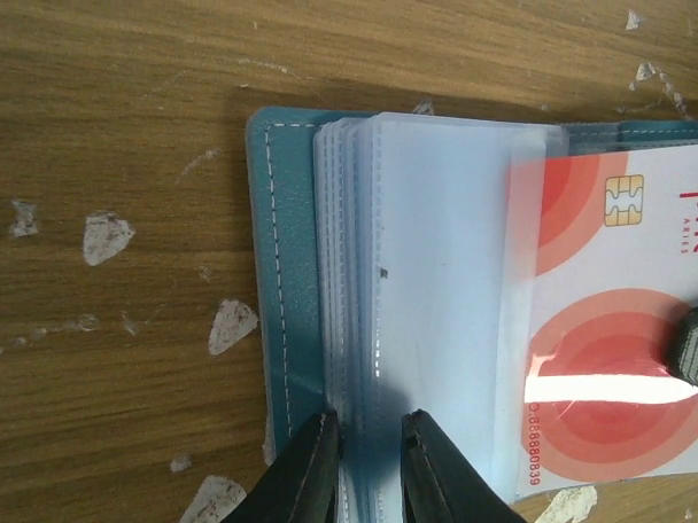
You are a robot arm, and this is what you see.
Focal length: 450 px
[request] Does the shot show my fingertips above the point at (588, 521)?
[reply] yes
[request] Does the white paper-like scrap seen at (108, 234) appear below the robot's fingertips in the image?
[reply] no
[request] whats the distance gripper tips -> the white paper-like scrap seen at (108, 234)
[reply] 6.4cm
